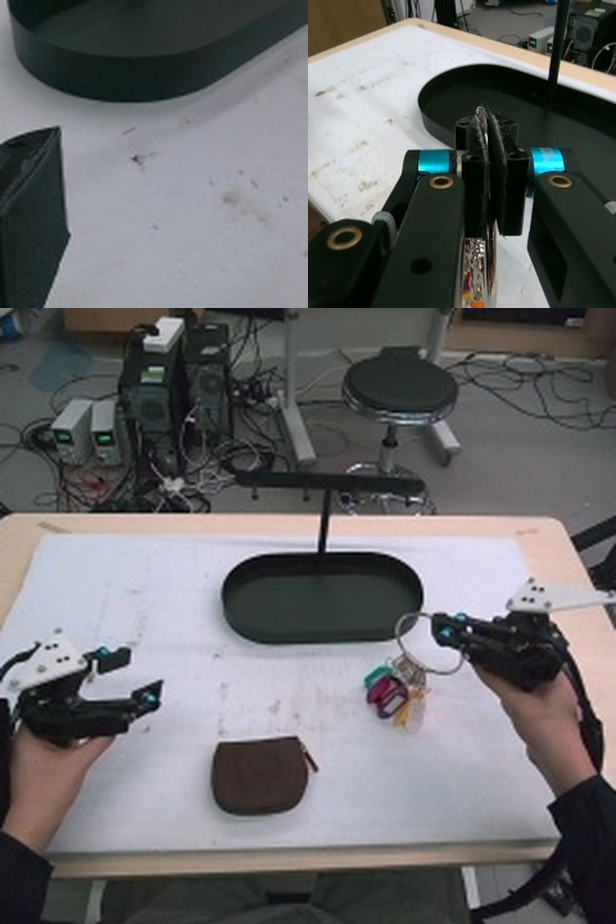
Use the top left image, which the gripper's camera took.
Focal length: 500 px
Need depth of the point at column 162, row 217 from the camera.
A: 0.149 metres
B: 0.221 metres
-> B
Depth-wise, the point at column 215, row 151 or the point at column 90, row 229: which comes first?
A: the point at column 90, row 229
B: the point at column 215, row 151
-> A
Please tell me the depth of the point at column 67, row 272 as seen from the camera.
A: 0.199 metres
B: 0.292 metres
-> A
